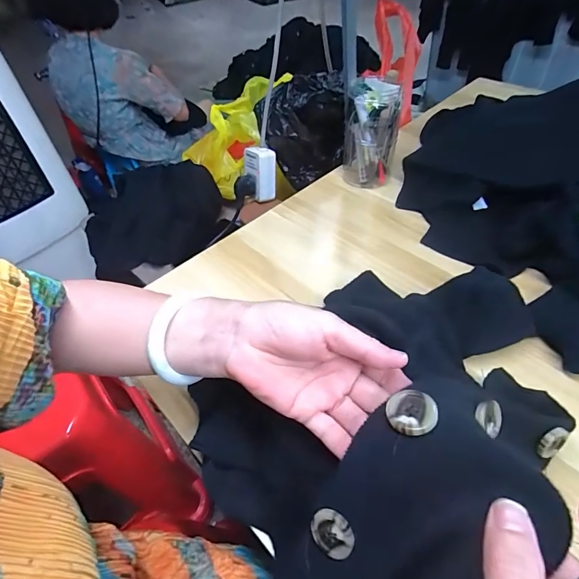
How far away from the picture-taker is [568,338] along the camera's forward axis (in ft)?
1.325

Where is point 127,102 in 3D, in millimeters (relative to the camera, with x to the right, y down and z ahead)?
(-569, -657, 1295)

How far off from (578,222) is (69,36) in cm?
150.1

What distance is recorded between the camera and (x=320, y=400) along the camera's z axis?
250 mm

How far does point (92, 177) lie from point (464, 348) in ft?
6.086

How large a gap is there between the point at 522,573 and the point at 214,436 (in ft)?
0.747

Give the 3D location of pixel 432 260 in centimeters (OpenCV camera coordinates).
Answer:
(19.3, -4.0, 51.7)

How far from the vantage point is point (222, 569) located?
41.9 centimetres

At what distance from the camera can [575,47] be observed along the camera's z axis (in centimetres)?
167.0

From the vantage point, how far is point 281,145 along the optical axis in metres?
0.657

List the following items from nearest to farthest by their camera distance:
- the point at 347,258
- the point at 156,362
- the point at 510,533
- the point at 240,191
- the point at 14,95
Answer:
the point at 510,533 → the point at 156,362 → the point at 347,258 → the point at 240,191 → the point at 14,95

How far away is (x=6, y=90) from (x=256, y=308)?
3.577 ft

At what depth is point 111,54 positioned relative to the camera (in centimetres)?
120.1

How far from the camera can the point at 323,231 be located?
577 millimetres

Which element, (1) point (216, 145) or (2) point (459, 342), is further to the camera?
(1) point (216, 145)

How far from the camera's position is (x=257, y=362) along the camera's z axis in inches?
9.34

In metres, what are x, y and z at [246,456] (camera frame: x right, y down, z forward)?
(-0.035, 0.134, 0.311)

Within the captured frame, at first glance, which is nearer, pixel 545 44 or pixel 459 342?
pixel 459 342

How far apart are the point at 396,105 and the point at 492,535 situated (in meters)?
0.548

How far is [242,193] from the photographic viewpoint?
690mm

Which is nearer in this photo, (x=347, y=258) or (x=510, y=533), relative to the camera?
(x=510, y=533)

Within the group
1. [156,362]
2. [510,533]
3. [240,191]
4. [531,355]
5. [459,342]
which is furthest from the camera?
[240,191]

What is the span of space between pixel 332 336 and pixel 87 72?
1.416 meters
